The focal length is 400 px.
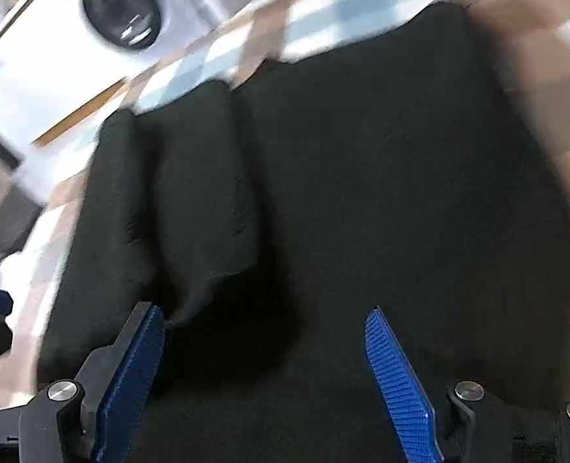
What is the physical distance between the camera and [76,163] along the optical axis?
0.585 metres

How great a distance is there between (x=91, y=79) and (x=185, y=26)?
0.904 m

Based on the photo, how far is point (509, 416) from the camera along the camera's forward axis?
0.226 feet

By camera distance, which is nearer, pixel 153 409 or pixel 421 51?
pixel 153 409

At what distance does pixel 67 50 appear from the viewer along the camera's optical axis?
2.239 metres

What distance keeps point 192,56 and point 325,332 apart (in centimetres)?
55.0

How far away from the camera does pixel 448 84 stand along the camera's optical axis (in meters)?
0.248

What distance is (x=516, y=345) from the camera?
147 mm

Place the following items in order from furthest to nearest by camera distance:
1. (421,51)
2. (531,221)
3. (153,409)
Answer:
(421,51), (153,409), (531,221)

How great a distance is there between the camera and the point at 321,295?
213 mm

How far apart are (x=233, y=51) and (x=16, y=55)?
2.780 metres

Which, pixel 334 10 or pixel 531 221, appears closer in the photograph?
pixel 531 221

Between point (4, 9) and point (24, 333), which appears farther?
point (4, 9)

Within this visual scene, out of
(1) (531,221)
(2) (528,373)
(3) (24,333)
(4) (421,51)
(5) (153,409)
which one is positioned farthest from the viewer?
(3) (24,333)

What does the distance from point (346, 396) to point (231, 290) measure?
3.52 inches

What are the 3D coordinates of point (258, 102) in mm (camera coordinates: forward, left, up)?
(354, 24, 118)

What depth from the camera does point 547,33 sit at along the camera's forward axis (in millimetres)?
244

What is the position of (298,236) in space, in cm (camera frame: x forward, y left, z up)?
(24.4, -0.9, -0.3)

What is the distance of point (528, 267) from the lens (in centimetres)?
16.3

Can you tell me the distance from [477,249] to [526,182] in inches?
1.92

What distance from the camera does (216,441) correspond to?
7.49 inches

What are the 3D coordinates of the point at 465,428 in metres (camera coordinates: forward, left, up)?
(0.070, -0.038, -0.041)

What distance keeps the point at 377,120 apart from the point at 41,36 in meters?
2.825
